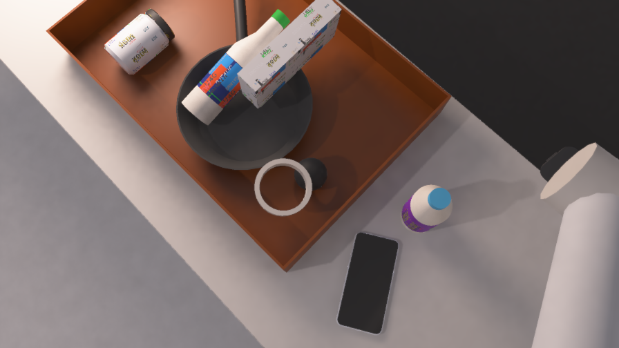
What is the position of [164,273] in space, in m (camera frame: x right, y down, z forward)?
(-0.457, 0.313, 1.442)

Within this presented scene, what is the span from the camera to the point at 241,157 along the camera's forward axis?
2.697 feet

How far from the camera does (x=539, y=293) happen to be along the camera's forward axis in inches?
29.90

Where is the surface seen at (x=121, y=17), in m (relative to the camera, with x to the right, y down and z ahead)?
(-0.369, -0.308, 0.904)

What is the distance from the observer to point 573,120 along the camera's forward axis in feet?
3.78

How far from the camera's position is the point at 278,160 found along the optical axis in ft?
2.41

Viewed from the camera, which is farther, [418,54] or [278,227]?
[418,54]

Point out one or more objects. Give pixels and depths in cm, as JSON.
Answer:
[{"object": "jar", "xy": [139, 41], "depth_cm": 81.7}, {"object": "ball", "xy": [313, 172], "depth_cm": 75.9}, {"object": "box", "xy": [289, 52], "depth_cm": 71.9}]

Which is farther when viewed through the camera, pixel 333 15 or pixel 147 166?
pixel 147 166

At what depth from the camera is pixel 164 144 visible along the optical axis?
2.740 feet

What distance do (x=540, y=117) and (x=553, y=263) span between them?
970 millimetres

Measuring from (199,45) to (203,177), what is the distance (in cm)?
26.4

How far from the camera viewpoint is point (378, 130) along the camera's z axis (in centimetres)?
83.5

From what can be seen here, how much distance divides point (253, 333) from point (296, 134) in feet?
1.12

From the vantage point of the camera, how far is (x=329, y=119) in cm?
84.2

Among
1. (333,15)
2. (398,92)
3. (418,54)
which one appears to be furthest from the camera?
(418,54)

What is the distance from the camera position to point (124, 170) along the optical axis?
0.83 meters

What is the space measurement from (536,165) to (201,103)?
109.7 cm
